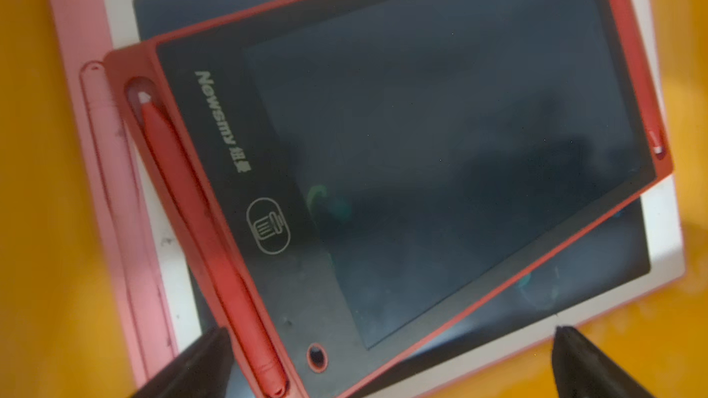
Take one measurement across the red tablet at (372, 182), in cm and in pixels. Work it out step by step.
Physical size ≈ 23.7 cm
Edges: (181, 242), (655, 95)
Size in pixels = sqrt((655 - 181)^2 + (242 - 95)^2) = 496 px
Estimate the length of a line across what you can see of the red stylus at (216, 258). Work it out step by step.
Physical size ≈ 11.4 cm
Edges: (145, 102), (279, 397)
Size in pixels = sqrt((279 - 145)^2 + (397 - 102)^2) = 324 px
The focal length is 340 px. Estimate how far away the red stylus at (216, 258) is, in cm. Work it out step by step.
Distance = focal length * physical size / size in pixels = 340 * 11.4 / 324 = 12.0 cm
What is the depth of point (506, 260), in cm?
15.5
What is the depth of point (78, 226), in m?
0.119
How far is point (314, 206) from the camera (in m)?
0.129
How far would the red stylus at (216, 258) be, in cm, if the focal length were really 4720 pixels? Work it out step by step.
Distance = focal length * physical size / size in pixels = 4720 * 11.4 / 324 = 166.1 cm
